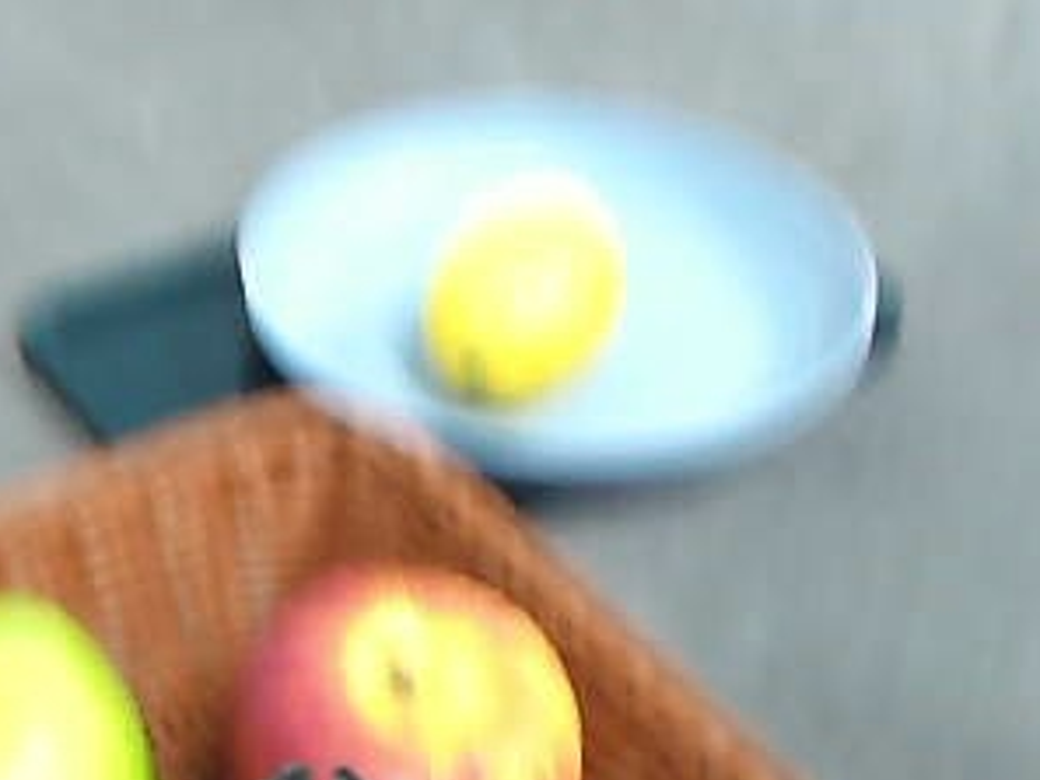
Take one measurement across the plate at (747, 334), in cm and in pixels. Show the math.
Physical size ~ 19.8 cm
Opposite edges: (246, 288), (877, 288)
Apparent size = 877 - 246 = 631 px
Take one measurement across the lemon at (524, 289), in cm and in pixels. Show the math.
Physical size ~ 5.6 cm
Opposite edges: (444, 250), (610, 332)
Apparent size = sqrt((610 - 444)**2 + (332 - 250)**2) = 185 px
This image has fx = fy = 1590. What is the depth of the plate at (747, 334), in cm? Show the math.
Depth = focal length * physical size / apparent size = 1590 * 19.8 / 631 = 49.9 cm
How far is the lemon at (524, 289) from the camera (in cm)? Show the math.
Depth = focal length * physical size / apparent size = 1590 * 5.6 / 185 = 48.1 cm
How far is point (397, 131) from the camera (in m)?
0.576
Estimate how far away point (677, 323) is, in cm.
53.7
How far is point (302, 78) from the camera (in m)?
0.673
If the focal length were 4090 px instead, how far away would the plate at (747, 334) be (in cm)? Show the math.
Depth = focal length * physical size / apparent size = 4090 * 19.8 / 631 = 128.3 cm
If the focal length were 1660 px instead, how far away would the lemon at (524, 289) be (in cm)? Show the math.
Depth = focal length * physical size / apparent size = 1660 * 5.6 / 185 = 50.2 cm
